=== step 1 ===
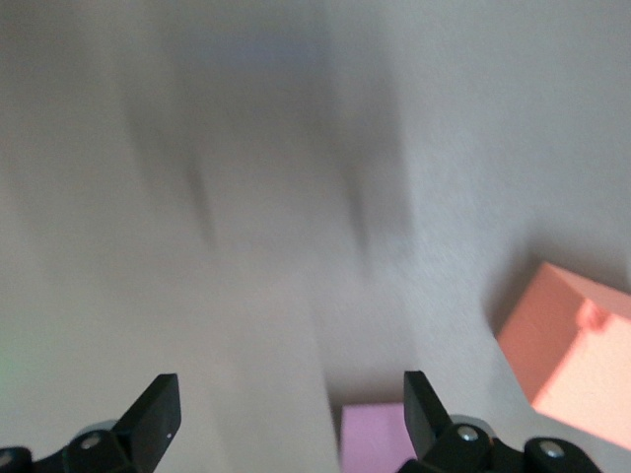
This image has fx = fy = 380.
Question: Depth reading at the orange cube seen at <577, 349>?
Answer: 17.5 cm

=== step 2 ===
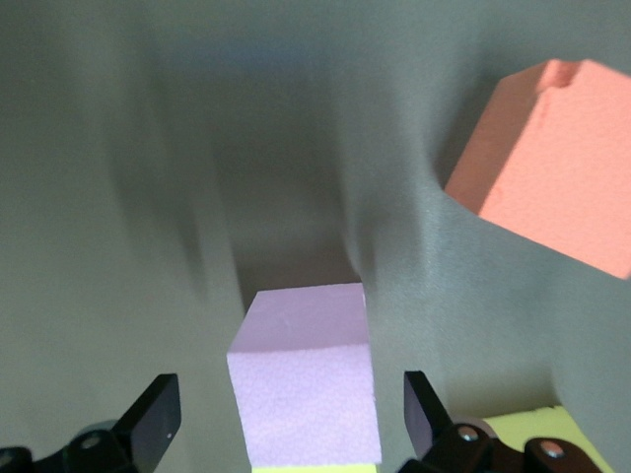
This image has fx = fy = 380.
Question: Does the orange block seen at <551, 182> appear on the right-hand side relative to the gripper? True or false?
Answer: true

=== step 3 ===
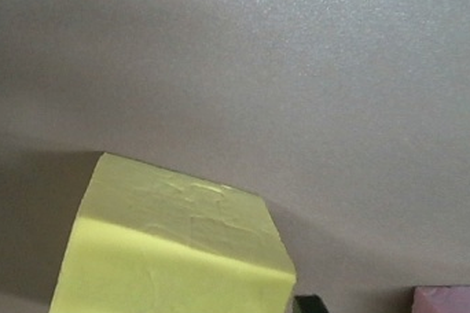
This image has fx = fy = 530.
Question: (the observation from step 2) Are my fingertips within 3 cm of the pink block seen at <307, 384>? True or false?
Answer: true

